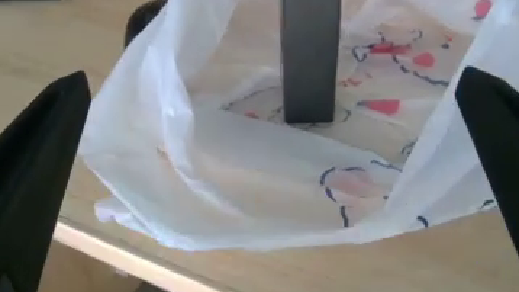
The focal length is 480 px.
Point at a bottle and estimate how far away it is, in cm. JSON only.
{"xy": [309, 16], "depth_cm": 28.0}
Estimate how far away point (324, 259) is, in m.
0.237
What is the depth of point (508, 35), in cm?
23.2
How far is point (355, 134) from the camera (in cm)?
31.1
